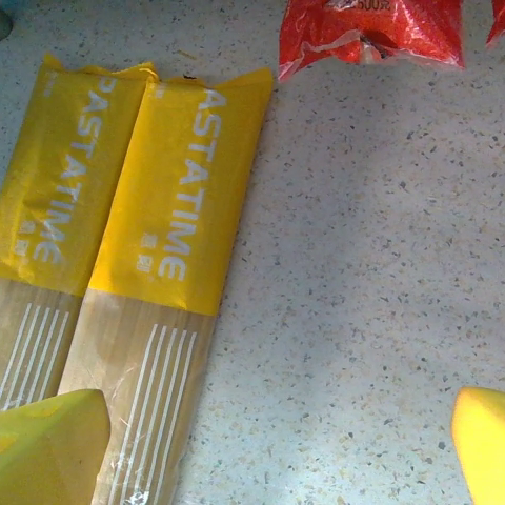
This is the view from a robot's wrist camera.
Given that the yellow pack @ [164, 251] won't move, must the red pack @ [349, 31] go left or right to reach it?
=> Left
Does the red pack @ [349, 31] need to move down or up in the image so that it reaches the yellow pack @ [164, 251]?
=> Down
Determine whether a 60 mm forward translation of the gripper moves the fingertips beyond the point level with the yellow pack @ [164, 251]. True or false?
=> False
